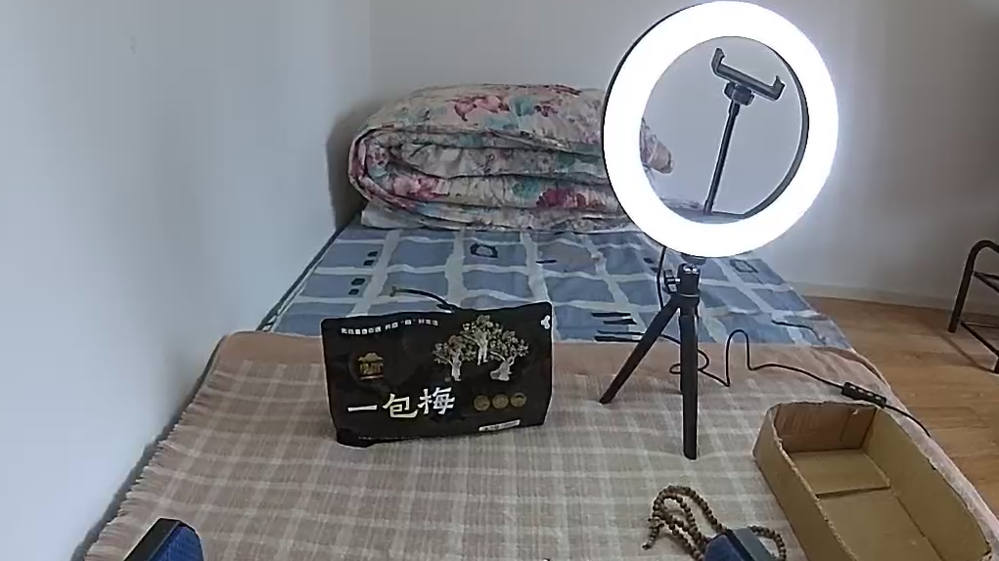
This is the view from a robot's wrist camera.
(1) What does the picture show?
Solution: A bed with a plaid cover holds a black package, a lit ring light on a tripod, a string of brown beads and an open cardboard box, with a folded floral quilt at the back.
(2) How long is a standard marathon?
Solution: About 42.2 kilometres.
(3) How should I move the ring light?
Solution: Hold its stand and mind the cable.
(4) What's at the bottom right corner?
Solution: An open, empty cardboard box.
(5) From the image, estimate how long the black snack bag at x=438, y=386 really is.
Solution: around 9.4 inches
